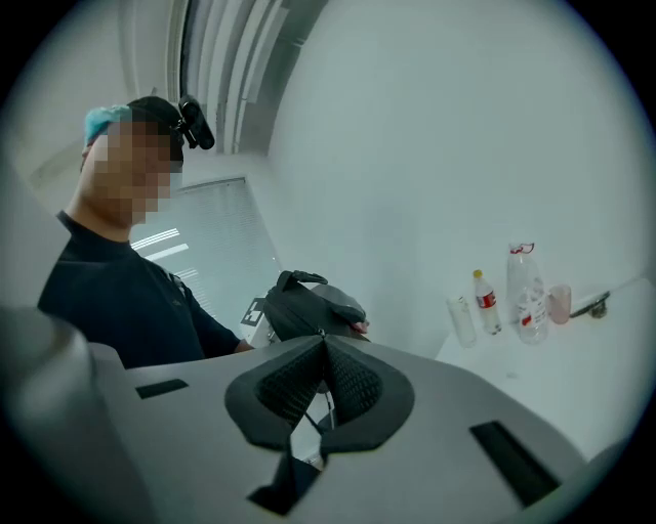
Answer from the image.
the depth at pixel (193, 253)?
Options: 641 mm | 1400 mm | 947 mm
947 mm
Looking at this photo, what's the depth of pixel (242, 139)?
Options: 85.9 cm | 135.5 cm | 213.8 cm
135.5 cm
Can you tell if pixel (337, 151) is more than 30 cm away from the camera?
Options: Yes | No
Yes
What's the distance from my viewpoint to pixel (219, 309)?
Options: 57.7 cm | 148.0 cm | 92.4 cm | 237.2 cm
92.4 cm
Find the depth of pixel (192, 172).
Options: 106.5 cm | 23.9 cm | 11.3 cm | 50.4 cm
106.5 cm
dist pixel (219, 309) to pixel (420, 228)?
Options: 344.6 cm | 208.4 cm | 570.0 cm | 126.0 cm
126.0 cm
